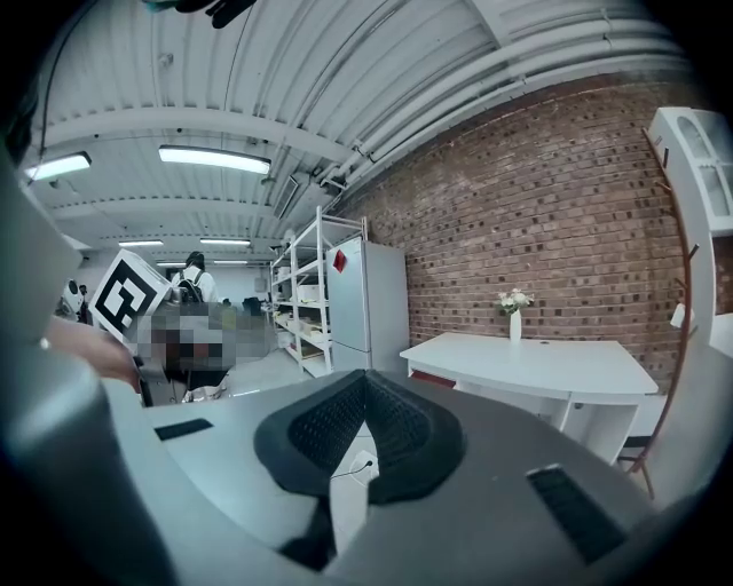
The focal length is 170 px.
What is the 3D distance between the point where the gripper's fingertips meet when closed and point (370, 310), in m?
1.165

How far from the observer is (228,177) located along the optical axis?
1.914m

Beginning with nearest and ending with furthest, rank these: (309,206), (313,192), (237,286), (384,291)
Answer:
(384,291) → (313,192) → (309,206) → (237,286)

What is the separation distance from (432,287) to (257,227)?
453.2 cm

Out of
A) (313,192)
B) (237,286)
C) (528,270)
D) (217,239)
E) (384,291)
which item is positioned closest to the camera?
(528,270)

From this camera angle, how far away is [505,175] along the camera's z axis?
0.897 metres

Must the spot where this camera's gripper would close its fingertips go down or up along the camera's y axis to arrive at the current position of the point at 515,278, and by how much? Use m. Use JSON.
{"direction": "up", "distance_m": 0.133}

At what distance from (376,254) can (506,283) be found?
38.31 inches

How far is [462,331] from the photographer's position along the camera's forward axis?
1253mm

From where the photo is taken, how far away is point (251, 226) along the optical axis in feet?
12.321

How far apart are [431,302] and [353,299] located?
69.0cm

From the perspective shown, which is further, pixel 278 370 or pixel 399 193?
pixel 278 370

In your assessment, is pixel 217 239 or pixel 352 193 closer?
pixel 352 193

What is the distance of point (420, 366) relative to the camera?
0.921 meters

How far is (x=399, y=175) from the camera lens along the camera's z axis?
1.659 m

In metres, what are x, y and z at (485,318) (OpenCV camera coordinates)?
(0.856, 0.206, 1.115)

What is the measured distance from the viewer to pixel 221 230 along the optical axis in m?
3.639

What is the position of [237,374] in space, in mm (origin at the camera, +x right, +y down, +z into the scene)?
(-2010, 1301, 2139)

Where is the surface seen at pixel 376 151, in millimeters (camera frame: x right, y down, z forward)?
(85, -1437, 1499)

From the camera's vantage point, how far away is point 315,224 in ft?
5.582

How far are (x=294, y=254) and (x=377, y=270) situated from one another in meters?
1.586

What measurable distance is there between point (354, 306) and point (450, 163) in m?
1.472

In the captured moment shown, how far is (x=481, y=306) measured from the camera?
1137 millimetres

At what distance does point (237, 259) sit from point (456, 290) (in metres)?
5.494

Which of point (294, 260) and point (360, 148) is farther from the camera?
point (294, 260)

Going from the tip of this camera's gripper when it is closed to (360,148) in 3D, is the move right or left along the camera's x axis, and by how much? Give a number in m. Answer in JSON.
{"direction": "left", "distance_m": 0.070}

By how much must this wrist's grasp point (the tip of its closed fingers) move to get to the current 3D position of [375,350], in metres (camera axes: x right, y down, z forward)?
(0.062, 0.410, 1.179)
